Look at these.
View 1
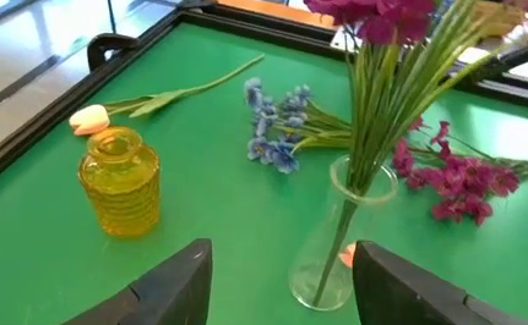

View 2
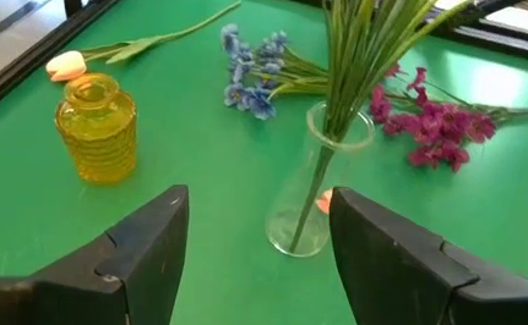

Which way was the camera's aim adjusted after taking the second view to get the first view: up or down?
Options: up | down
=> up
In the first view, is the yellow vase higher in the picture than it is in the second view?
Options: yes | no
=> no
